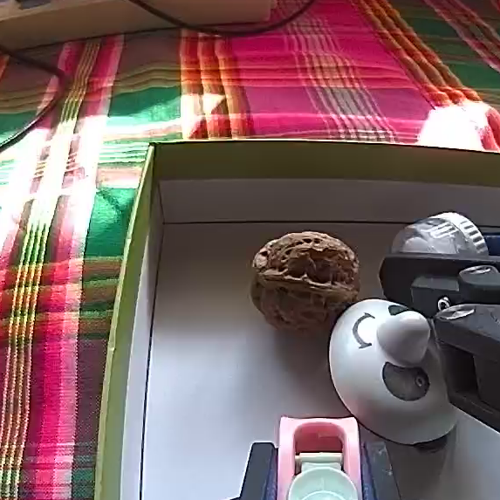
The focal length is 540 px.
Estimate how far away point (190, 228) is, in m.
0.18
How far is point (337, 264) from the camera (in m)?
0.14
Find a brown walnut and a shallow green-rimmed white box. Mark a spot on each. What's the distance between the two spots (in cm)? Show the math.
Brown walnut: at (305, 278), depth ≈ 14.2 cm
Shallow green-rimmed white box: at (133, 289), depth ≈ 13.4 cm
Offset in the image plane ≈ 4.5 cm
Depth offset = 14.2 - 13.4 = 0.8 cm
Distance = sqrt(offset in the image plane^2 + depth offset^2) = sqrt(4.5^2 + 0.8^2) = 4.6 cm
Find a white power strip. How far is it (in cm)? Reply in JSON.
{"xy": [90, 10], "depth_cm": 26.9}
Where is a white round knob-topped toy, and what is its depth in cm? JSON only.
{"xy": [391, 372], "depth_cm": 12.8}
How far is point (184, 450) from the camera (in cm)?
13.4
